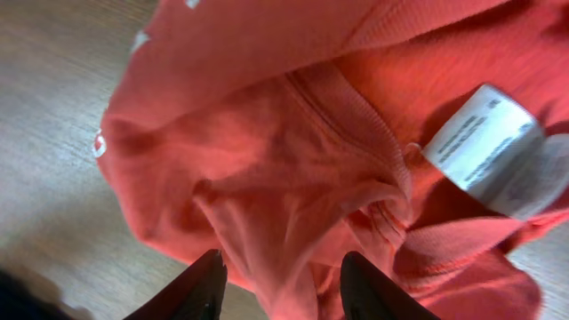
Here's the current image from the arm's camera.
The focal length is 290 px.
**Question:** Work out how far the point at (208, 149) is from the camera's viewpoint.
Options: 3 in | 5 in | 25 in | 12 in
**Answer:** 5 in

**Question:** Hey, which is nearer the camera, the point at (220, 162) or the point at (438, 160)?
Options: the point at (220, 162) | the point at (438, 160)
**Answer:** the point at (438, 160)

**Question:** How far does the point at (52, 95) lie from the point of view of this shot?
Options: 9 in | 12 in | 18 in
**Answer:** 9 in

**Question:** what is distance of the point at (293, 108) to the camera
Options: 5 in | 3 in
**Answer:** 5 in

**Question:** Give an estimate of the distance between the point at (146, 52) and the point at (52, 95).
Options: 1 in | 2 in | 3 in | 6 in
**Answer:** 6 in

